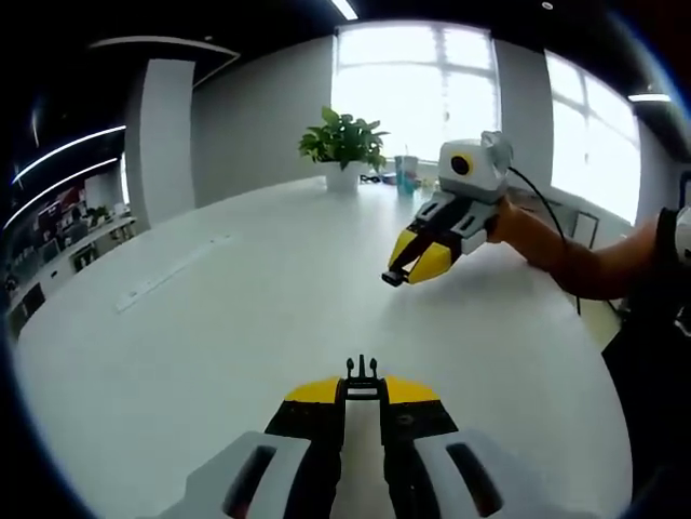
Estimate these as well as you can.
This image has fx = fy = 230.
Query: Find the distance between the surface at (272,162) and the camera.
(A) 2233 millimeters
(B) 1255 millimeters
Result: A
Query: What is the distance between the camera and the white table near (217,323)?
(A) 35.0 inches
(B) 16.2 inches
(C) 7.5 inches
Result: C
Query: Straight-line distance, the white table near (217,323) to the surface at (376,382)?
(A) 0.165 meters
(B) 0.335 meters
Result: A
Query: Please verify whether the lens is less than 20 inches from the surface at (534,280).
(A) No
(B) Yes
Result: B
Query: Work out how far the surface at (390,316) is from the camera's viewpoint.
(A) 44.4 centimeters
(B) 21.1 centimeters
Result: B
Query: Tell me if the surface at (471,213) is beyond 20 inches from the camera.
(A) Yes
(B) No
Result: B
